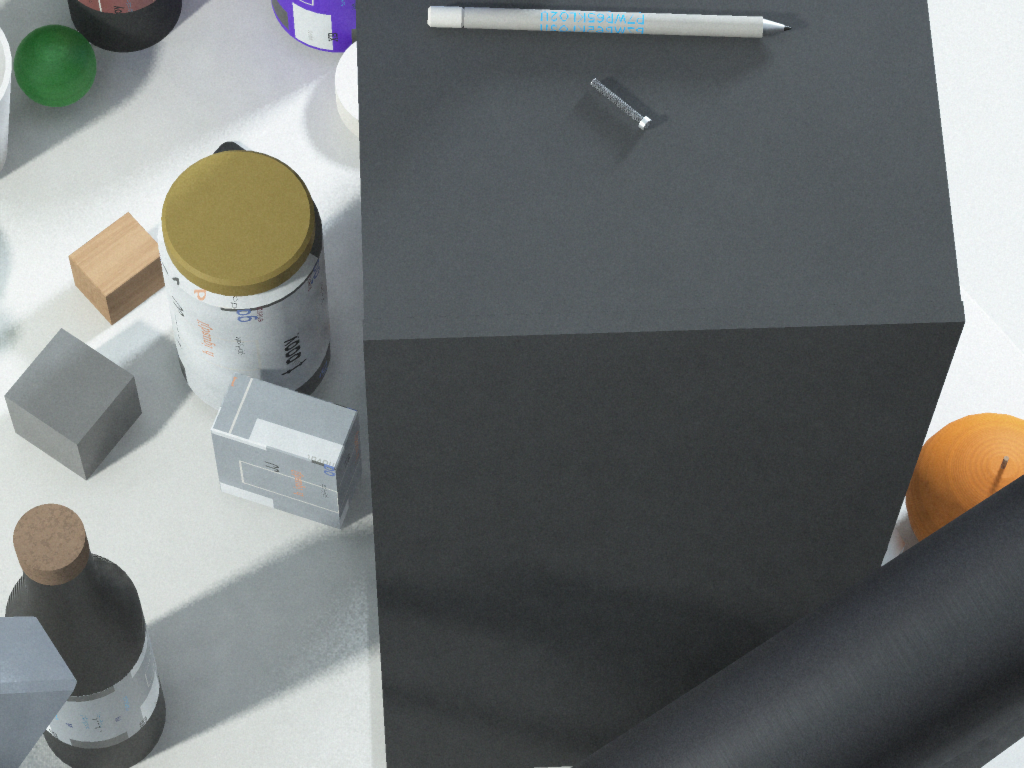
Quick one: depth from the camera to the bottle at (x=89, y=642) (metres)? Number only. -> 1.37
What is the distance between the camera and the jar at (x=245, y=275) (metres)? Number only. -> 1.46
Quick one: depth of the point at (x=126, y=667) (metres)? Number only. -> 1.41
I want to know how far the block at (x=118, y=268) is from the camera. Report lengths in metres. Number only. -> 1.59
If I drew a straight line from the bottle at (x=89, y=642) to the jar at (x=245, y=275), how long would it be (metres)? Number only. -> 0.19
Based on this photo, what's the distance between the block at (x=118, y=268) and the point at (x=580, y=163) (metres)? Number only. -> 0.53
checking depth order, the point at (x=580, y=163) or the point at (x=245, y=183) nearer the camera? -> point at (x=580, y=163)
